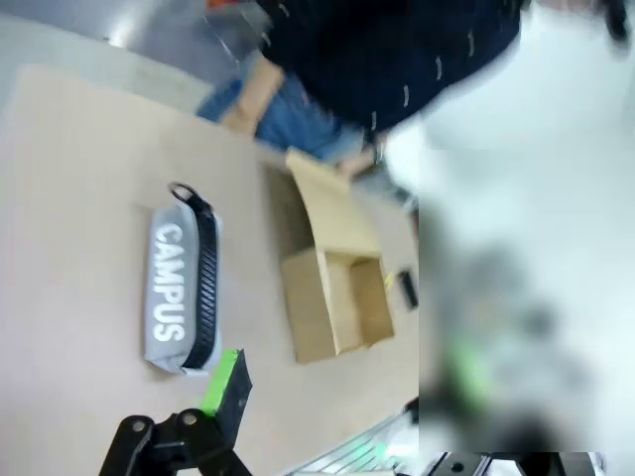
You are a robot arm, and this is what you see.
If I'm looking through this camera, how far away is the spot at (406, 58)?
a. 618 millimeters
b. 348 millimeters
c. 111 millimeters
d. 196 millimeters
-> a.
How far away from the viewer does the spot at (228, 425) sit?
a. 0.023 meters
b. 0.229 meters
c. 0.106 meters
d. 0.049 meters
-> c.
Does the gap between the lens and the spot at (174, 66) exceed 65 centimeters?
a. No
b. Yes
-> b.
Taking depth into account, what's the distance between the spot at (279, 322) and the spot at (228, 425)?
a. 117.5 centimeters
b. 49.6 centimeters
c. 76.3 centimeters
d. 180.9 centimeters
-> b.
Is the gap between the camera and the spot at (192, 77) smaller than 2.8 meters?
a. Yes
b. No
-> a.
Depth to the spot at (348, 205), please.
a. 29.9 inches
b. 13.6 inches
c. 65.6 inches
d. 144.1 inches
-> a.
